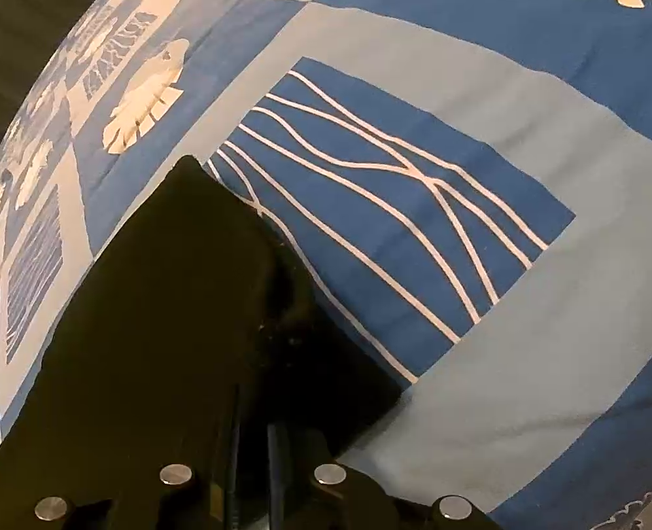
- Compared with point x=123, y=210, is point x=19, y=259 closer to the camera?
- No.
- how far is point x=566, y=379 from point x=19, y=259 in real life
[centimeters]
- Roughly 46.7 cm.
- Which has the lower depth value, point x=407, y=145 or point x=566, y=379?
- Going with point x=566, y=379.
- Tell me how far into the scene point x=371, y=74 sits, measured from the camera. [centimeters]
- It's roughly 15.4 cm from the lens.
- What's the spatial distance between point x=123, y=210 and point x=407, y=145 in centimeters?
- About 17.7 cm apart.
